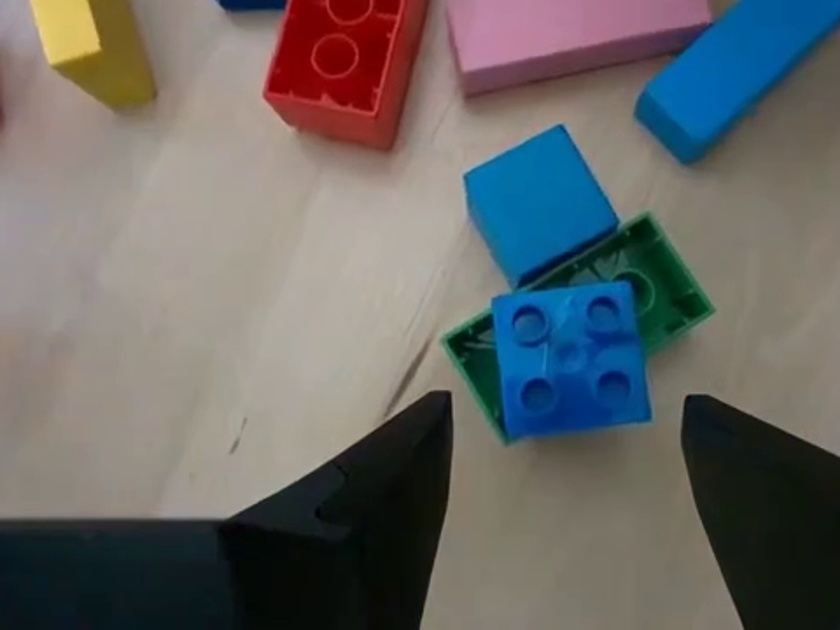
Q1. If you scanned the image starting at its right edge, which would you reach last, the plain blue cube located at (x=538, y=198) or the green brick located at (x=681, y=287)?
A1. the plain blue cube

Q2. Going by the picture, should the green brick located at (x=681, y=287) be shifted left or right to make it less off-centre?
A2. left

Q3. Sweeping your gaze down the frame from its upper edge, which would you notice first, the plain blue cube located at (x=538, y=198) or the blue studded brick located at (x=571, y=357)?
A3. the plain blue cube

